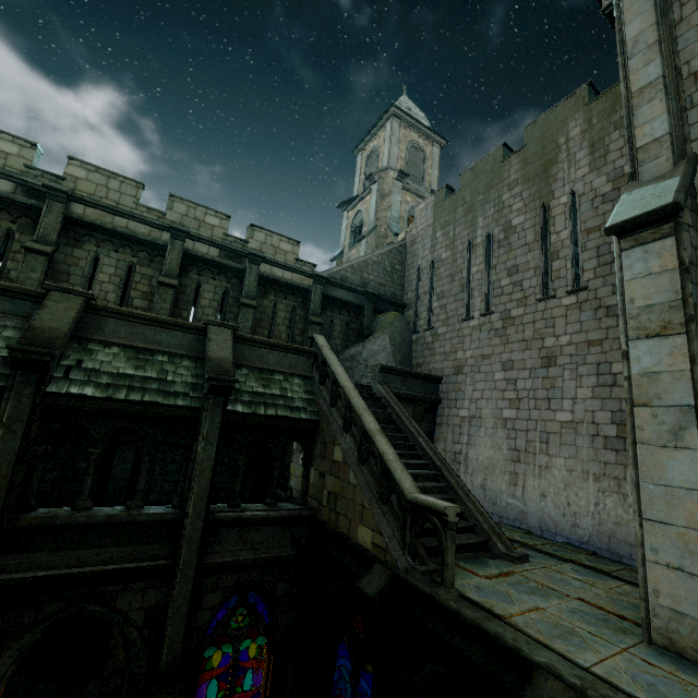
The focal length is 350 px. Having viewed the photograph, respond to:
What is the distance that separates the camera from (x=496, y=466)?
36.7ft

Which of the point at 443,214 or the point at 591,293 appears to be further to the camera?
the point at 443,214

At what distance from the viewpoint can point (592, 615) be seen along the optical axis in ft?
17.3

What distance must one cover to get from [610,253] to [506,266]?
345 cm

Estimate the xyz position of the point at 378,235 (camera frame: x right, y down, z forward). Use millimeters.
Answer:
(2052, -7797, 23875)

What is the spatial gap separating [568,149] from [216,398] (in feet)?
45.2

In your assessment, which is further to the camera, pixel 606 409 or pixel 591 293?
pixel 591 293

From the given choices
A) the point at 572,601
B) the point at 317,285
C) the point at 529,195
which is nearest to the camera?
the point at 572,601

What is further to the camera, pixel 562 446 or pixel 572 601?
pixel 562 446

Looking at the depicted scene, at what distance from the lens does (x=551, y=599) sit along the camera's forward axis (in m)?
5.75

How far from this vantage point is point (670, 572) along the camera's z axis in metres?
4.58

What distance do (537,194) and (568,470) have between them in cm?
946

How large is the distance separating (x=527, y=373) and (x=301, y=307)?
9.16 m

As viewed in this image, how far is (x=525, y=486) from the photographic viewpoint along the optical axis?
402 inches

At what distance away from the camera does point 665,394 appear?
497 cm

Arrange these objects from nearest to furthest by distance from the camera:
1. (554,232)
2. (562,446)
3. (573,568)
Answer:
(573,568), (562,446), (554,232)

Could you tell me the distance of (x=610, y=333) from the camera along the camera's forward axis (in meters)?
9.57

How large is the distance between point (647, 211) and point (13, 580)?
12.4 m

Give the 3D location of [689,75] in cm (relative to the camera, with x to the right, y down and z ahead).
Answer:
(622, -499, 637)

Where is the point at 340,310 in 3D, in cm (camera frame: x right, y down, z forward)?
(-38, -180, 1619)

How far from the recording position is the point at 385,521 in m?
7.00

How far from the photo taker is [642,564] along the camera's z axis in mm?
4801

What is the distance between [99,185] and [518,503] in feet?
55.0
